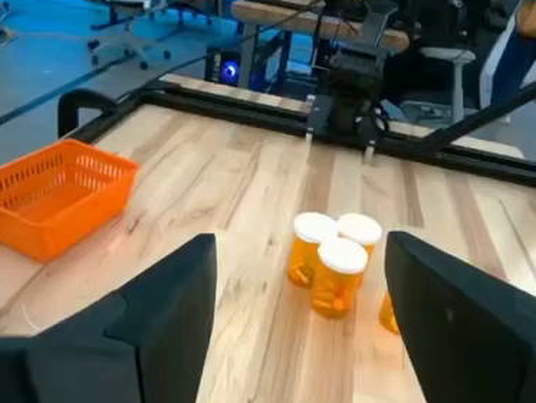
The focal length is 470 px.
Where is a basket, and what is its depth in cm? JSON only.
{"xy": [40, 202], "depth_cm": 52.9}
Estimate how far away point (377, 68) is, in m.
0.745
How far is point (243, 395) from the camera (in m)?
0.356
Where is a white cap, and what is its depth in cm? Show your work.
Position in the image: (341, 254)
Edges: (320, 244), (364, 266)
Apparent size = sqrt((364 - 320)**2 + (266 - 244)**2) = 49 px
Physical size ~ 4.3 cm
Depth = focal length * physical size / apparent size = 470 * 4.3 / 49 = 41.2 cm
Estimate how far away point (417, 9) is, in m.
1.794
